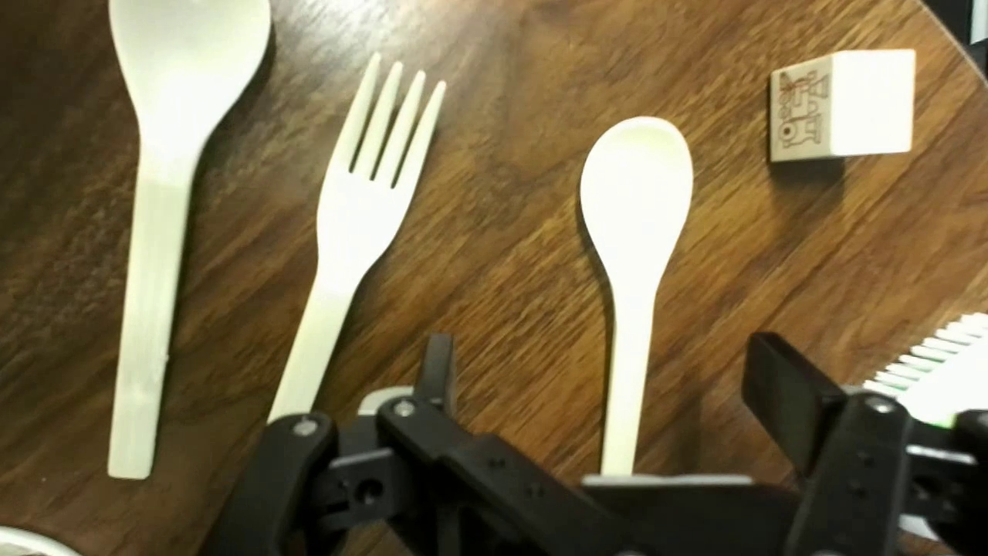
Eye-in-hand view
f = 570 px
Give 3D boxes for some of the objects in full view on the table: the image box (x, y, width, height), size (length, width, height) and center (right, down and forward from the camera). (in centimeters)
- white wooden block: [769, 49, 146, 112], [3.2, 3.1, 2.9], [11.3, -5.6, 18.9] cm

